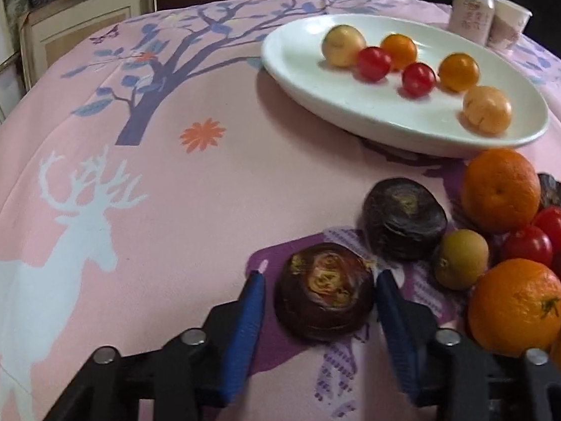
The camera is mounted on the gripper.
Input: Could you figure out which of the red tomato at (528, 243) and the paper cup is farther away?
Output: the paper cup
Input: Does a 2 centimeters opening suffice to grasp the dark purple-brown fruit at (325, 285) across its width? Yes or no?
Output: no
Input: Any idea how far the red tomato at (528, 243) is from the paper cup at (512, 18)?
Output: 40.6 centimeters
Input: Which is the closer of the two, the white plate or the dark purple-brown fruit at (325, 285)?
Output: the dark purple-brown fruit
